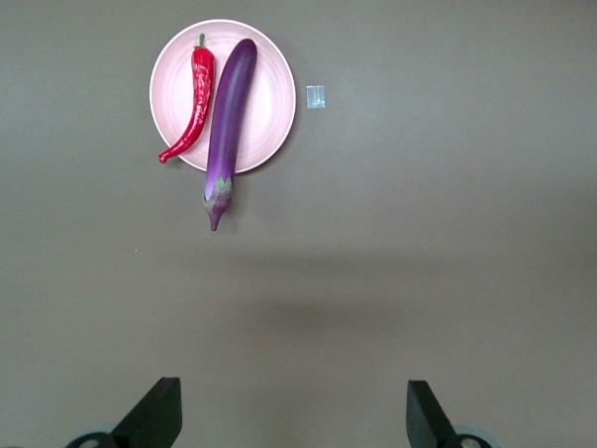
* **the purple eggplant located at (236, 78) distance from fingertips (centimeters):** 43.5
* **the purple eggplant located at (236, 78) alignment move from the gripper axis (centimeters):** 9.8 left and 24.2 up
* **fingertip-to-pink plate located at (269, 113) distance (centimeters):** 43.8
